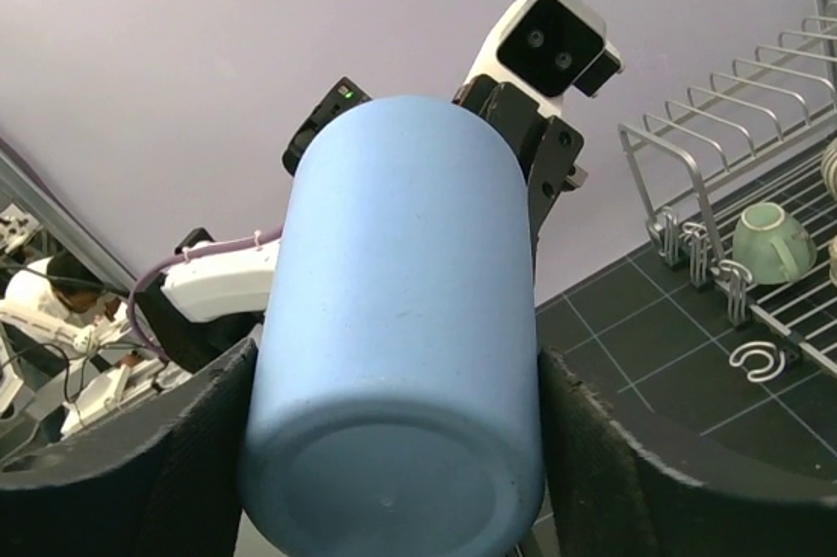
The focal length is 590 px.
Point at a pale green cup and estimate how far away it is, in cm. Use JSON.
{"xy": [772, 242], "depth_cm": 62.9}
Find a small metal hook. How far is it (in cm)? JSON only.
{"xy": [757, 360], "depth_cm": 57.5}
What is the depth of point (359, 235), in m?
0.137
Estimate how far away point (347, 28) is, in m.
0.711
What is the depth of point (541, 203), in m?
0.270
